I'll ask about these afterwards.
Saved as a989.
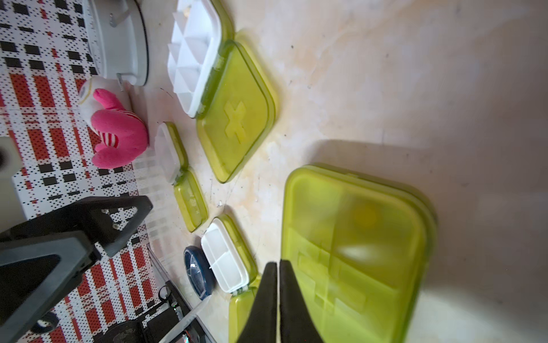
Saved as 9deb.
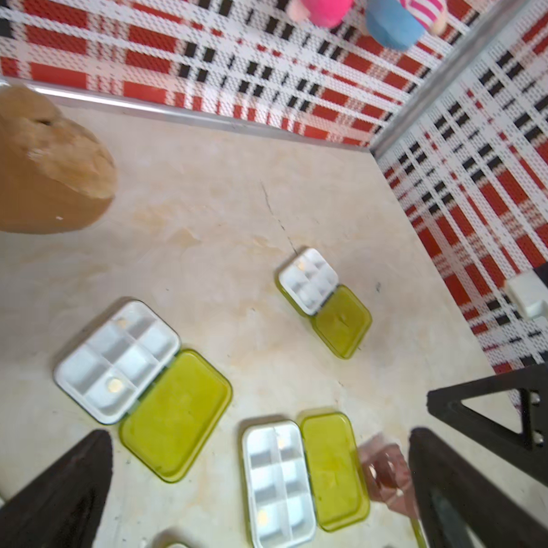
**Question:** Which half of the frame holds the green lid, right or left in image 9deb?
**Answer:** left

